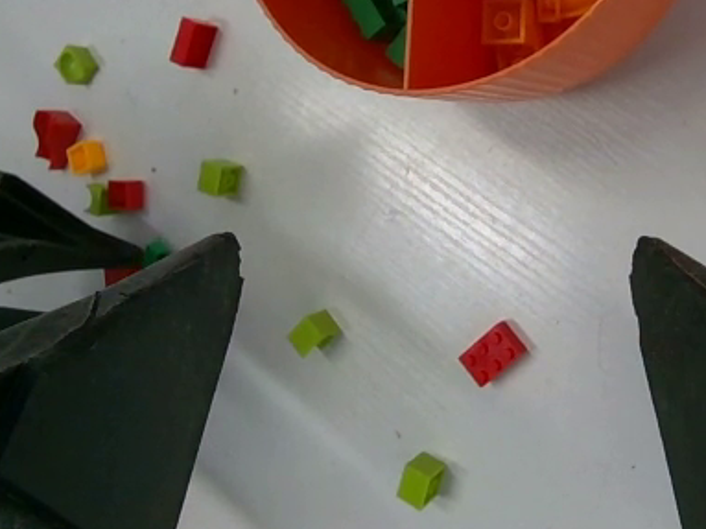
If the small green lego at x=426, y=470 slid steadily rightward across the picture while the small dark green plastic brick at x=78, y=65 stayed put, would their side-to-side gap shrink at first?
No
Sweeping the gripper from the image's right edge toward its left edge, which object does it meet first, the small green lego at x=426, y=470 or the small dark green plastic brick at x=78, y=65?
The small green lego
